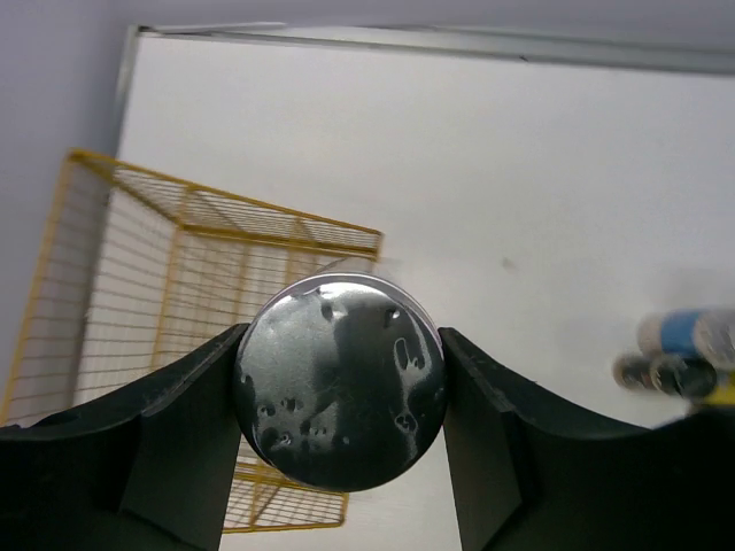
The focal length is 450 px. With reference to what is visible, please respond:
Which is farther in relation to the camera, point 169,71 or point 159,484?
point 169,71

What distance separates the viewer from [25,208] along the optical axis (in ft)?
1.538

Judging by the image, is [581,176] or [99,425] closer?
[99,425]

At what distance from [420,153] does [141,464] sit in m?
0.528

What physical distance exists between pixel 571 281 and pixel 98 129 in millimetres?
620

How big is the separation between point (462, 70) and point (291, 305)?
0.553 meters

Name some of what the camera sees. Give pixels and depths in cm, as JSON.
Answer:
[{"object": "silver-capped white bottle", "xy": [339, 396], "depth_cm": 11.4}]

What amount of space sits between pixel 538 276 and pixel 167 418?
1.662 feet

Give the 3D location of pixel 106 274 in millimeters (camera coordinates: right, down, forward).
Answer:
(-312, -10, 541)

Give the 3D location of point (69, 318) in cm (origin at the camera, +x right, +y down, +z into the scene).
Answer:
(-35.9, 4.4, 54.3)

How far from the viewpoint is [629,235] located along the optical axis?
0.531 m

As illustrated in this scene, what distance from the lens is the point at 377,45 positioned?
1.941 ft

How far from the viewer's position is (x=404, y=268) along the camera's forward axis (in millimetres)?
531

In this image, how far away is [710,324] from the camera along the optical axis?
1.311ft

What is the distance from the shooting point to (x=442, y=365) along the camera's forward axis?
0.117 meters

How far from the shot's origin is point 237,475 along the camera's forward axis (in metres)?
0.477

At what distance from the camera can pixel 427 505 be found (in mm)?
489

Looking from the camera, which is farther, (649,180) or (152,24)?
(152,24)
